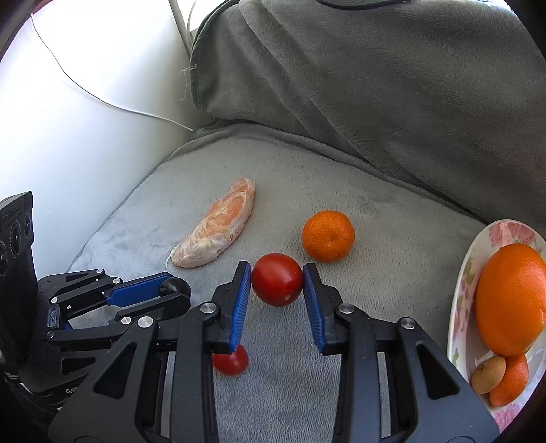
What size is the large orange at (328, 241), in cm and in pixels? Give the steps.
Real size ≈ 3.5 cm
Edges: (328, 210), (328, 262)
Apparent size = 262 - 210 = 52 px
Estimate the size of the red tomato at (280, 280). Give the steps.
Real size ≈ 3.0 cm
Edges: (253, 267), (300, 291)
Apparent size = sqrt((300 - 253)^2 + (291 - 267)^2) = 53 px
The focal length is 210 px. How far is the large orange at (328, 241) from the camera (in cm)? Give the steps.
Distance = focal length * real size / apparent size = 210 * 3.5 / 52 = 14.1 cm
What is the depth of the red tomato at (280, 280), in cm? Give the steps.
Distance = focal length * real size / apparent size = 210 * 3.0 / 53 = 11.9 cm
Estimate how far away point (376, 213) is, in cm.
16.6
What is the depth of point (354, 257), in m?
0.146
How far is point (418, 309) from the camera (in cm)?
10.8
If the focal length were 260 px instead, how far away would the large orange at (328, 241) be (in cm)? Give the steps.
Distance = focal length * real size / apparent size = 260 * 3.5 / 52 = 17.5 cm
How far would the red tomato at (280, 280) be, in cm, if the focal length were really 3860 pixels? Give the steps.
Distance = focal length * real size / apparent size = 3860 * 3.0 / 53 = 218.5 cm
